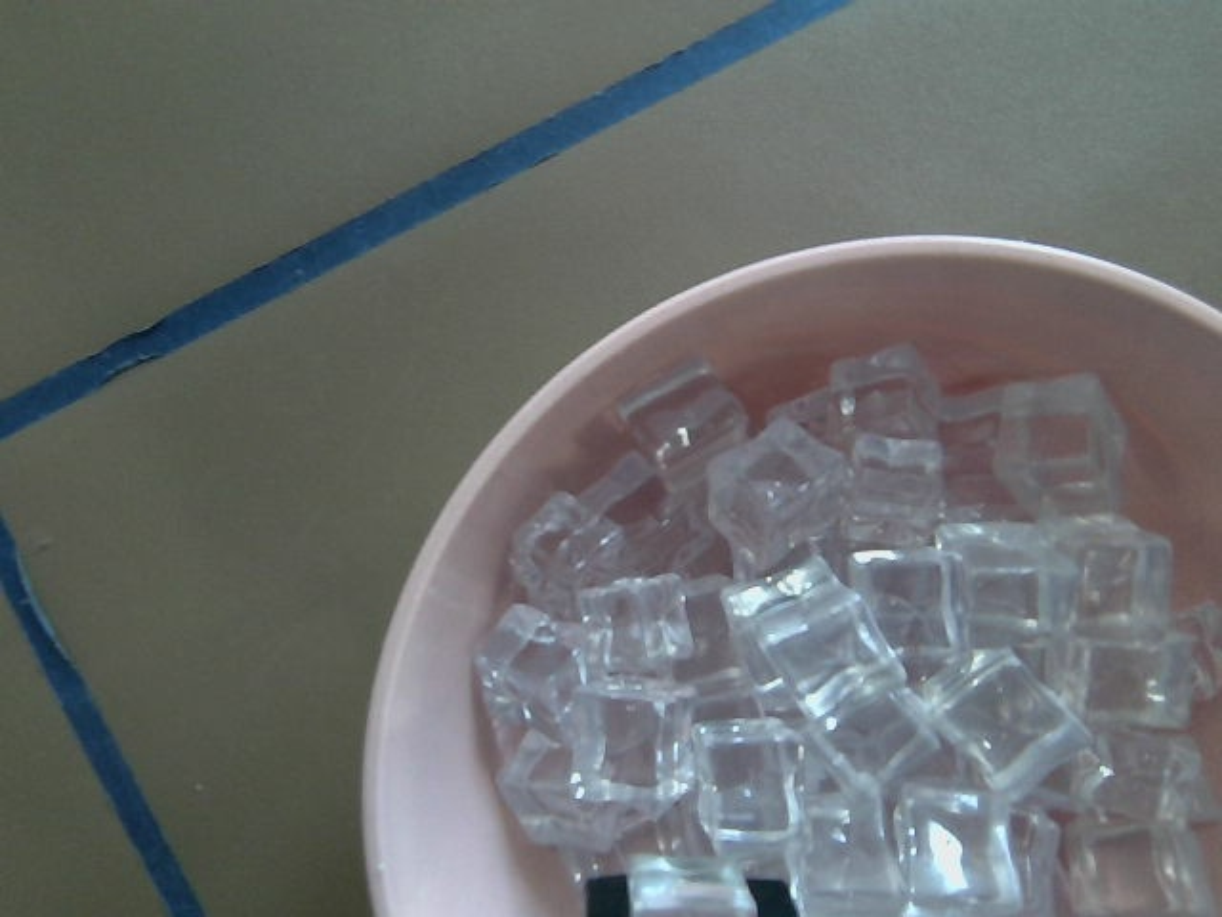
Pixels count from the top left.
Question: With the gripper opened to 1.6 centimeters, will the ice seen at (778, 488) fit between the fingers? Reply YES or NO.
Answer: NO

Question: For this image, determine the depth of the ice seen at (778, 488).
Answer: 19.8 centimeters

